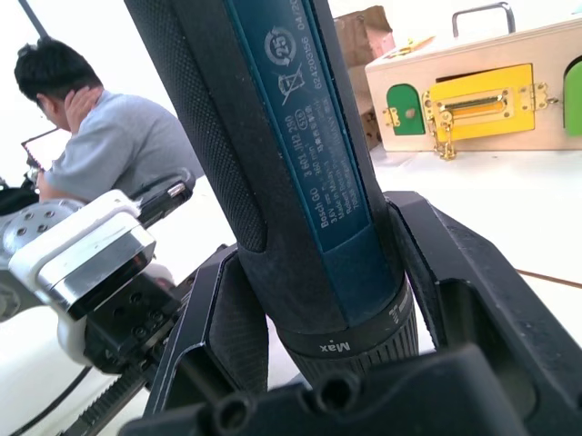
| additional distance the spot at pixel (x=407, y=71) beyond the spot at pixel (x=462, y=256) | 13.7 inches. |
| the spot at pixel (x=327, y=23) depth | 2.4 inches. |
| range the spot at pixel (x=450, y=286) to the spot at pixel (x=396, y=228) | 0.8 inches. |
